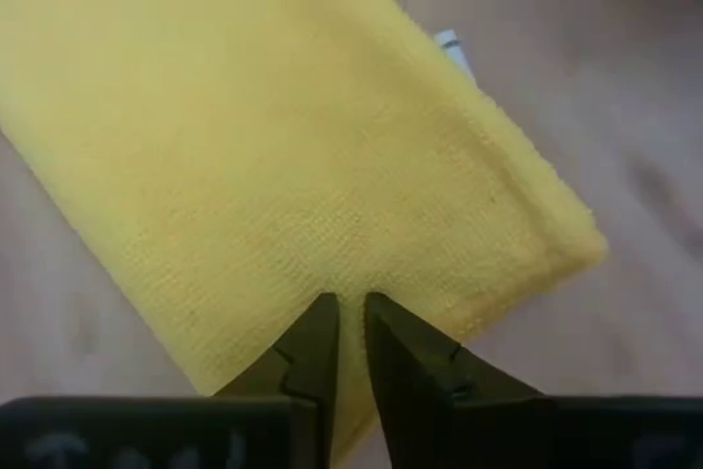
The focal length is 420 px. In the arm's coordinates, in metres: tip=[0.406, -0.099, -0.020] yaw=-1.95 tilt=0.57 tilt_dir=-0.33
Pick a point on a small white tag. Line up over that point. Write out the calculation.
Small white tag: pixel (449, 47)
Where the gripper would land: (351, 309)
Error right in the picture ≈ 0.028 m
Error up in the picture ≈ 0.070 m
Picture right, in the arm's axes = (cos(yaw), sin(yaw)) = (cos(-1.95), sin(-1.95)) = (-0.370, -0.929)
Picture up, in the arm's axes = (-sin(yaw), cos(yaw)) = (0.929, -0.370)
Move = error right × picture right + error up × picture up = 0.028 × (-0.370, -0.929) + 0.070 × (0.929, -0.370) = (0.055, -0.052) m
Goal = tip + move = (0.406, -0.099) + (0.055, -0.052) = (0.461, -0.151) m
Length of the move = √(0.055² + (-0.052)²) = 0.076 m
Already lined up (within 0.02 m)? 0.076 ≥ 0.02, so no
